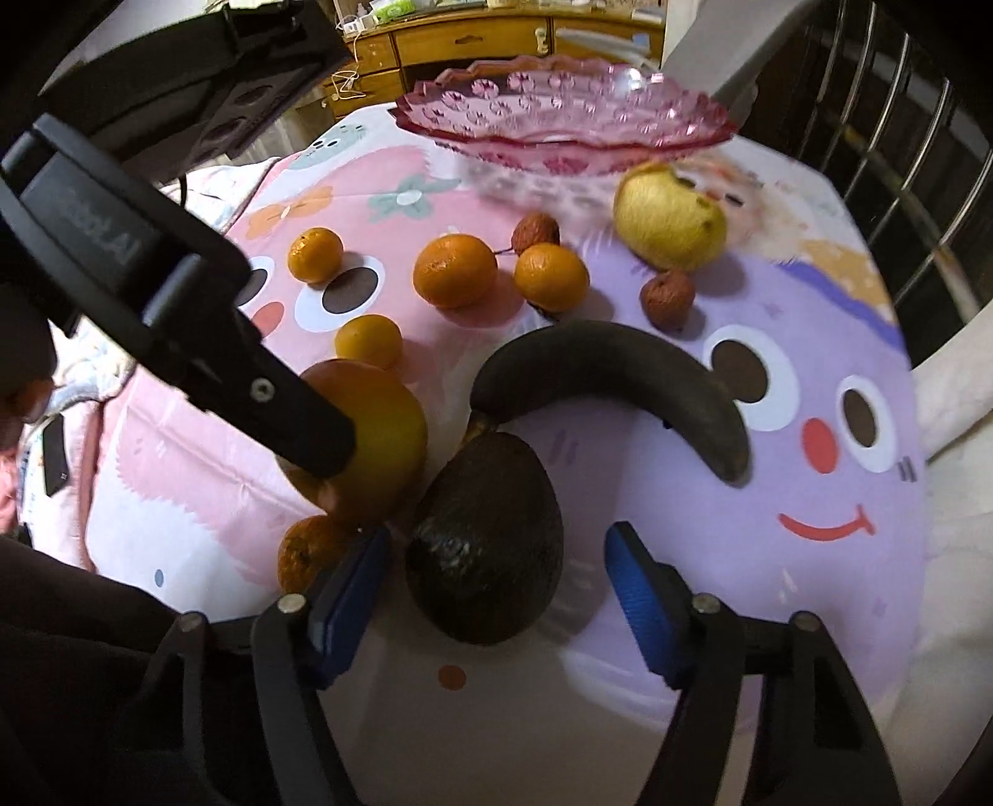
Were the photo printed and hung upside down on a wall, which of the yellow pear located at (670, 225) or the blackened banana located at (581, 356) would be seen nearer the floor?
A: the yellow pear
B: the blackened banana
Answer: A
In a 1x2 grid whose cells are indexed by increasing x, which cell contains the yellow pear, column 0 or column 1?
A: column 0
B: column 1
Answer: B
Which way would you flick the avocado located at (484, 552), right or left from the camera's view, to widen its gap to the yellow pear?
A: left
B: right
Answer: A
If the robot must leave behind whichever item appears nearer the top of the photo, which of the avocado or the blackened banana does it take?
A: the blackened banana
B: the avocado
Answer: B
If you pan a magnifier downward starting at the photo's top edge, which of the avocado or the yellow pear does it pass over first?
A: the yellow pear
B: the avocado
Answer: A
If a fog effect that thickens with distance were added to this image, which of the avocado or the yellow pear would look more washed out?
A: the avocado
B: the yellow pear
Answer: B
